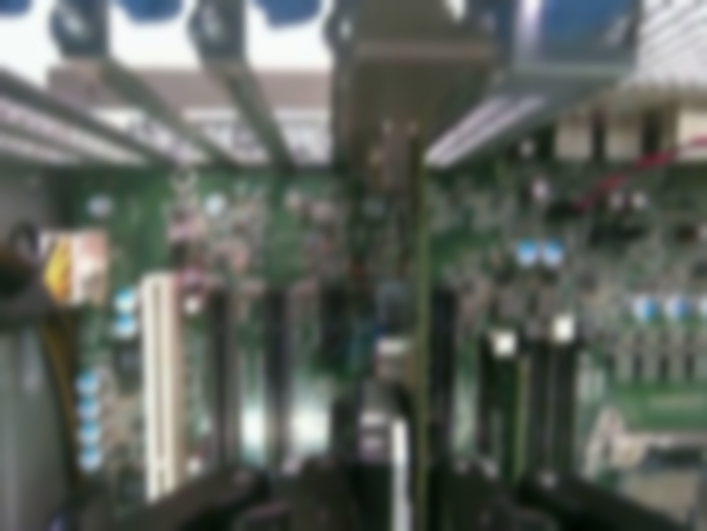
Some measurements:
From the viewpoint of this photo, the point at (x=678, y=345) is 19.0 centimeters away.
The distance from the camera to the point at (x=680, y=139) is 16.0 centimeters.
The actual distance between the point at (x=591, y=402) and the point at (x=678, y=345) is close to 4.1 centimeters.
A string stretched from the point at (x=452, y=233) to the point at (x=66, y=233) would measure 14.4 centimeters.
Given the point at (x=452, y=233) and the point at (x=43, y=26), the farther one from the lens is the point at (x=452, y=233).
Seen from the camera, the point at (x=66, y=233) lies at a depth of 18.3 centimeters.
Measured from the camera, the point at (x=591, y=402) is 19.0 centimeters away.
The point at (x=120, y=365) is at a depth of 17.8 centimeters.
